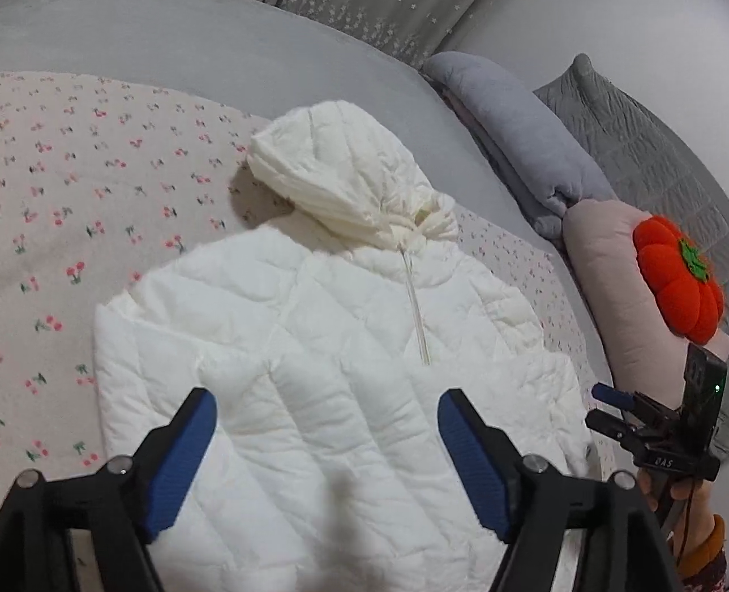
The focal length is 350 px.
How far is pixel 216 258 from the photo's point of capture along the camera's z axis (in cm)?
21.4

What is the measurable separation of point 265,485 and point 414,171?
366 millimetres

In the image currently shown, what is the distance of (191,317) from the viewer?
0.604 ft

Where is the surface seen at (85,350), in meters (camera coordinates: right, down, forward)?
(-0.157, 0.030, 0.150)

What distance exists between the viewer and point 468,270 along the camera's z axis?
14.66 inches

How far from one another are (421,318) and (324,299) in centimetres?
8.8

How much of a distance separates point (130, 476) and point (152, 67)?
1.688ft

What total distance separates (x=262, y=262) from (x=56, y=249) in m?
0.15

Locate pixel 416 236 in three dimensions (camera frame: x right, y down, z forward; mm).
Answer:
(53, -60, 350)

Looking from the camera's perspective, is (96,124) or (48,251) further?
(96,124)

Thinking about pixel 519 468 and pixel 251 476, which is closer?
pixel 519 468

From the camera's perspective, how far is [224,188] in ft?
0.91

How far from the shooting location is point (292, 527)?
0.15 m

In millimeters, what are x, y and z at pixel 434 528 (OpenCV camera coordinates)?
(47, 143, 179)

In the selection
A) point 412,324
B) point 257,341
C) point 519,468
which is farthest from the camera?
point 412,324

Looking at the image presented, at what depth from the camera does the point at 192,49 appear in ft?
1.40

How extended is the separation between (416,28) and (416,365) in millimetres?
1966

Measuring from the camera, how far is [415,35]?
1522mm

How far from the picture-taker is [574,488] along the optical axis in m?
0.07

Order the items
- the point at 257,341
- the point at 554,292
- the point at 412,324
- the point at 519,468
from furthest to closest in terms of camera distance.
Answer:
1. the point at 554,292
2. the point at 412,324
3. the point at 257,341
4. the point at 519,468

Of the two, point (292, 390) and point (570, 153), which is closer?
point (292, 390)

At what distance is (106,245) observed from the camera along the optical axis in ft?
0.62

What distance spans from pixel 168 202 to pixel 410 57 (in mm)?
1952
